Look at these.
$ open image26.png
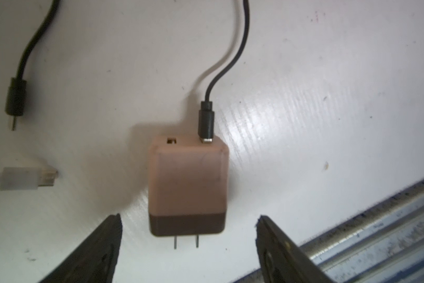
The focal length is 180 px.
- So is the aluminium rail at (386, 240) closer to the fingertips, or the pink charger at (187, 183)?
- The pink charger
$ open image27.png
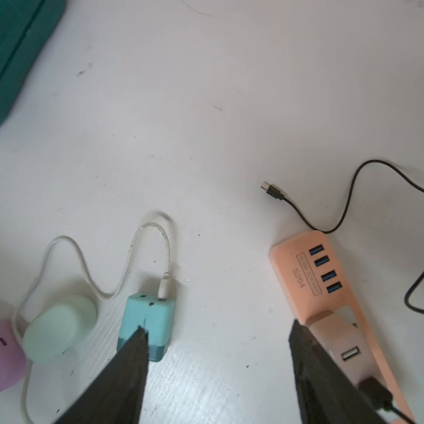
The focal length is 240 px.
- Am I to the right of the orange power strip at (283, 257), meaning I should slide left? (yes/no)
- No
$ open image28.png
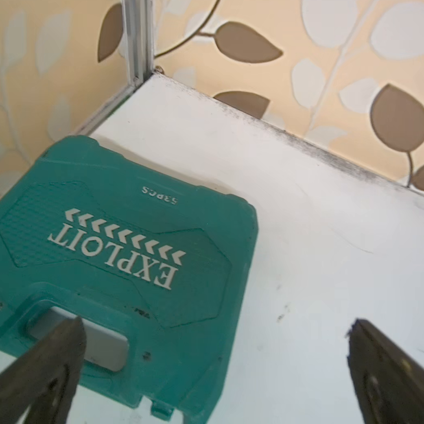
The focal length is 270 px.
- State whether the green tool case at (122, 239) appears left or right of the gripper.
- Left
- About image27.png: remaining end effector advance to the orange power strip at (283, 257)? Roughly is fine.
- 4 in
